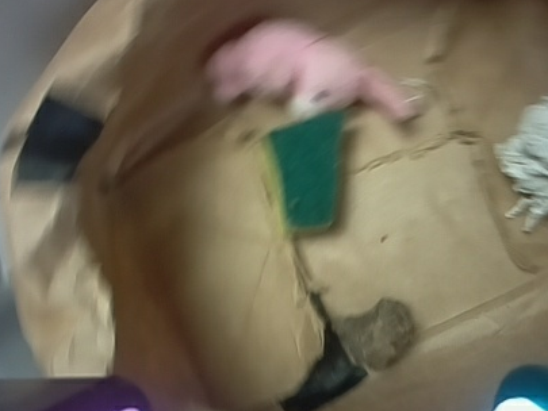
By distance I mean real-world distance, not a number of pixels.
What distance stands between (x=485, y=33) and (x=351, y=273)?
145 millimetres

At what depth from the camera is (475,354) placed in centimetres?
21.1

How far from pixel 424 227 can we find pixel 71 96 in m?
0.172

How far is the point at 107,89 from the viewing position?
181 millimetres

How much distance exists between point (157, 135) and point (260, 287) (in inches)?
4.12

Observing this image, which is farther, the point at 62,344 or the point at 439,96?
the point at 439,96

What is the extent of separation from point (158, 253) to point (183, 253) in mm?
16

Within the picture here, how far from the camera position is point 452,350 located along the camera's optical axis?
21.7 cm

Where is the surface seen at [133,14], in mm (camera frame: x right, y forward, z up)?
(-53, 174, 72)

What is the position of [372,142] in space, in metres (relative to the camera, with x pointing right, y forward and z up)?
(0.053, 0.241, 0.034)

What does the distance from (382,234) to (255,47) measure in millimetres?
114

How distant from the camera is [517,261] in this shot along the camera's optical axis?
8.46 inches

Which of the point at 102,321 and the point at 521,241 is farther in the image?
the point at 521,241

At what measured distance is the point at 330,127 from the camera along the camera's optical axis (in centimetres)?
22.4

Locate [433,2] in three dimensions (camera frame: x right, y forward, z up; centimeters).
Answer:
(8.5, 24.0, 11.0)

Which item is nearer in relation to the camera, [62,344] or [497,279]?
[62,344]

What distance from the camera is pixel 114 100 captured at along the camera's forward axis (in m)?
0.185

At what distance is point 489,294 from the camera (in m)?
0.217

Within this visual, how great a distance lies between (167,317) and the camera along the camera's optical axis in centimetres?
25.8

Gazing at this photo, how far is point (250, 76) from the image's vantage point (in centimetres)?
22.9

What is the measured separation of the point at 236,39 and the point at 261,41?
0.016 metres
